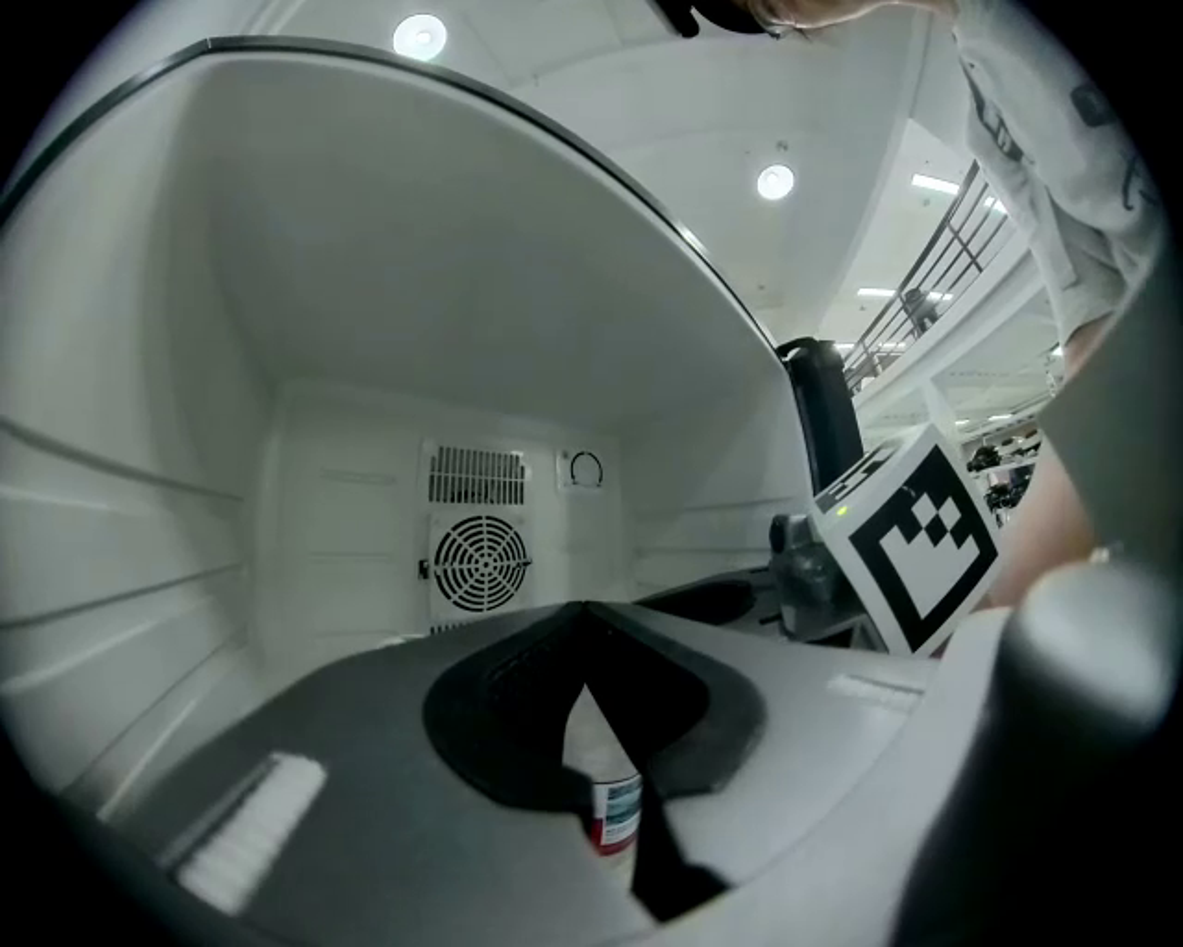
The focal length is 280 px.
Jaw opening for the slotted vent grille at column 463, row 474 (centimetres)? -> approx. 4.8 cm
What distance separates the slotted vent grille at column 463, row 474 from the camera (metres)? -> approx. 0.229 m
